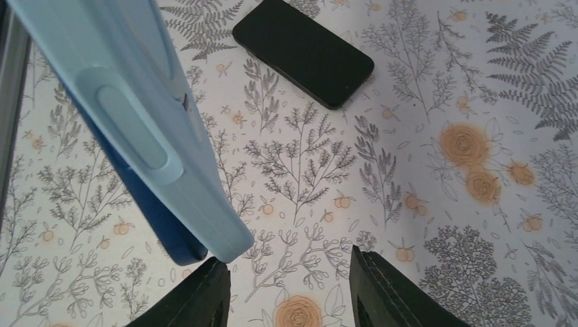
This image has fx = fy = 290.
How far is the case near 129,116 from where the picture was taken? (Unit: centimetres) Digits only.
6.0

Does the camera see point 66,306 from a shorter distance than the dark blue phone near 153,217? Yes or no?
No.

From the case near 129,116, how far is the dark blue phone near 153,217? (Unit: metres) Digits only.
0.033

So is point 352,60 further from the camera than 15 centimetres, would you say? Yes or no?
Yes.

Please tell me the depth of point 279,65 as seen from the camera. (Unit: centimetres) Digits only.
30.0

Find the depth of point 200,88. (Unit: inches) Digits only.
11.9

